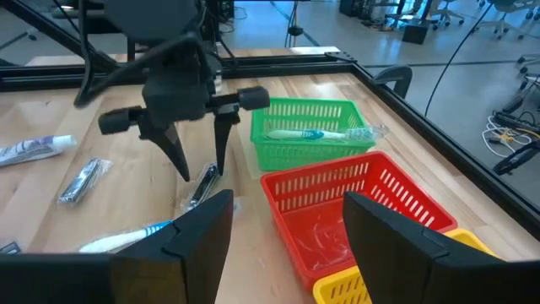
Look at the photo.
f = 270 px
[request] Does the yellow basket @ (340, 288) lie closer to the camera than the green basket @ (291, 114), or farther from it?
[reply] closer
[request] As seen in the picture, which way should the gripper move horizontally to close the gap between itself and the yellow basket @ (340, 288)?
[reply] right
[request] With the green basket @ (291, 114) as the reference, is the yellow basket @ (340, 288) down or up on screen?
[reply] down
